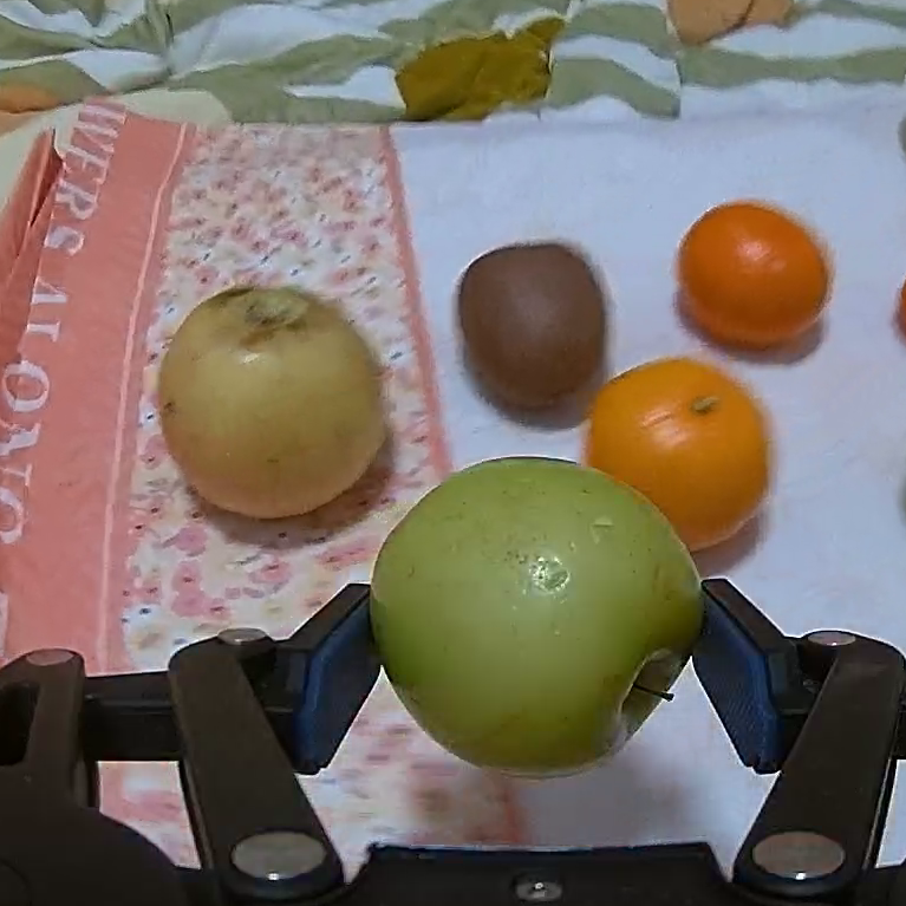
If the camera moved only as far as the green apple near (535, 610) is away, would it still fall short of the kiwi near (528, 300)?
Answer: yes
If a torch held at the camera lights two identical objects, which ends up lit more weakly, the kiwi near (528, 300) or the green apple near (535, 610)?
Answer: the kiwi
